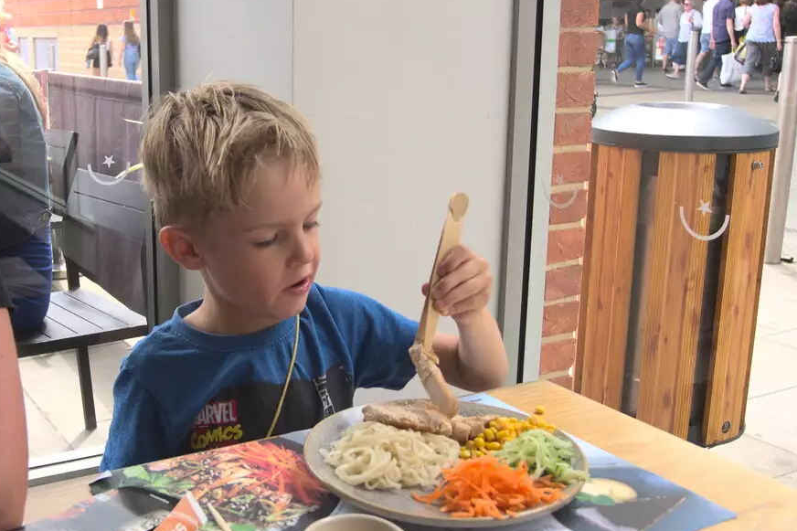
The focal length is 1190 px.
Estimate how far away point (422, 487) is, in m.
1.138
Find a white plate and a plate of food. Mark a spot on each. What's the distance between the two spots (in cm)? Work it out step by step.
White plate: pixel (405, 496), depth ≈ 112.2 cm
Plate of food: pixel (447, 464), depth ≈ 116.8 cm
Offset in the image plane ≈ 5.2 cm
Depth offset = 116.8 − 112.2 = 4.6 cm
Distance = √(offset in the image plane² + depth offset²) = √(5.2² + 4.6²) = 6.9 cm
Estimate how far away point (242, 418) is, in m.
1.429
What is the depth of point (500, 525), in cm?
106.7
